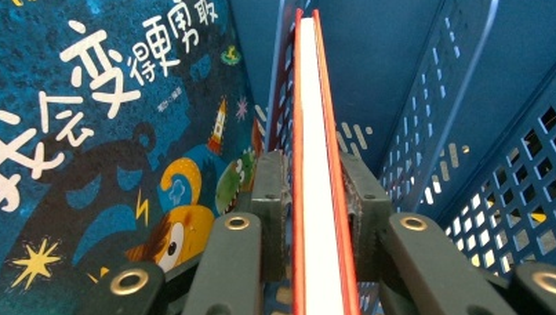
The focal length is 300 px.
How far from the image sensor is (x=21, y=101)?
10.2 centimetres

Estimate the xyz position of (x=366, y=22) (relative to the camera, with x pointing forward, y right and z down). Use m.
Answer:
(0.202, 0.060, -0.092)

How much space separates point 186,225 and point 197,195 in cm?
2.2

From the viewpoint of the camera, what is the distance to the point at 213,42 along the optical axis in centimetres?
20.4

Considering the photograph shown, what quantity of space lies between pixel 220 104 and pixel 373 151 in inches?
5.77

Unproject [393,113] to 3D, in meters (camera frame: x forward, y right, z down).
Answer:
(0.244, 0.095, -0.036)

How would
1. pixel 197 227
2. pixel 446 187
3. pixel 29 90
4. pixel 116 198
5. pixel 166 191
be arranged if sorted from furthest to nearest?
pixel 446 187
pixel 197 227
pixel 166 191
pixel 116 198
pixel 29 90

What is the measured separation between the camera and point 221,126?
22.7 cm

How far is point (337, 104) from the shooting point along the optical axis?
0.254 m

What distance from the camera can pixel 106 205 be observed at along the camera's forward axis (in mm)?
140

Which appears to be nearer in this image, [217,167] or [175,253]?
[175,253]

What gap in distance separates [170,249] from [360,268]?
14.4 centimetres

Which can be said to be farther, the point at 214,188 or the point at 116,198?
the point at 214,188

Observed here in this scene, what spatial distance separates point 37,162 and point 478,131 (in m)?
0.280

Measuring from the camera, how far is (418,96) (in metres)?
0.196

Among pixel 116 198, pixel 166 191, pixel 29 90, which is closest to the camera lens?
pixel 29 90

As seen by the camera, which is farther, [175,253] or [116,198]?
[175,253]

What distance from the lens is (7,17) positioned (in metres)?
0.096

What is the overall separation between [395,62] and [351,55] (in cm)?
3.2

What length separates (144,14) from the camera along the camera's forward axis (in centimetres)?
14.7

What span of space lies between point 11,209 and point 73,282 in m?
0.044

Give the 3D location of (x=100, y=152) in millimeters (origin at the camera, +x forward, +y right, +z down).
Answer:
(133, -79, -2)

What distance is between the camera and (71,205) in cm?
12.4
